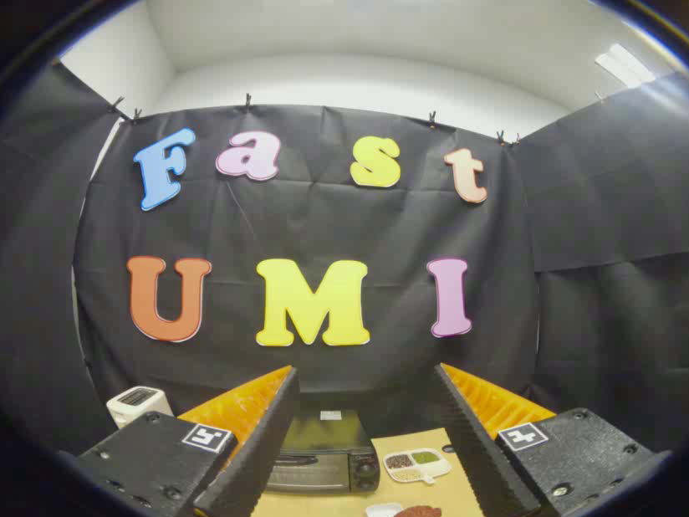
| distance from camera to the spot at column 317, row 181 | 87.9cm. |
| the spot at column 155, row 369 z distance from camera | 64.0cm. |
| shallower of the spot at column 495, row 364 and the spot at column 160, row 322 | The spot at column 160, row 322. |
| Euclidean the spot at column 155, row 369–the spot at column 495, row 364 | 120.1cm. |
